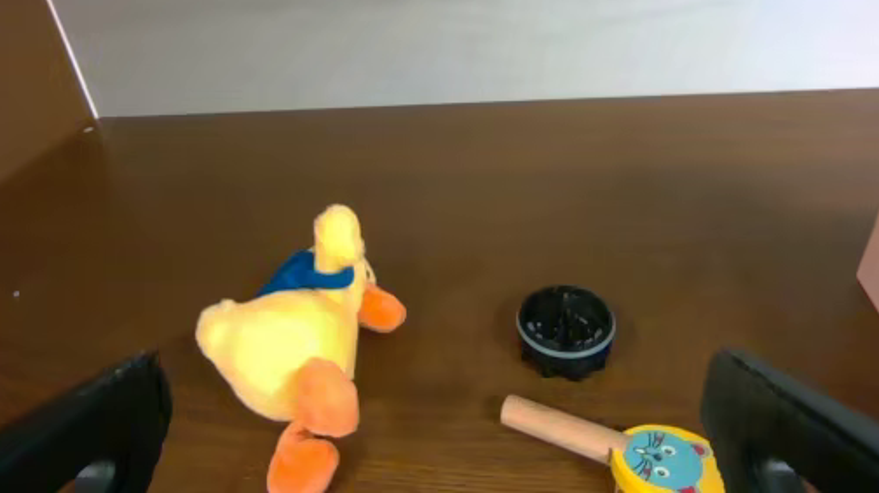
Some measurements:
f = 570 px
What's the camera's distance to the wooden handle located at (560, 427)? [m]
Roughly 0.262m from the viewpoint.

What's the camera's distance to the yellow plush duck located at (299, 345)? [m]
Roughly 0.268m from the viewpoint.

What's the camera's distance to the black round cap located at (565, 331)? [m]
Roughly 0.302m from the viewpoint.

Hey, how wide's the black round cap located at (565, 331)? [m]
I'd put it at 0.051m.

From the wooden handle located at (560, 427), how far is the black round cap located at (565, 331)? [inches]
The distance is about 2.1in.

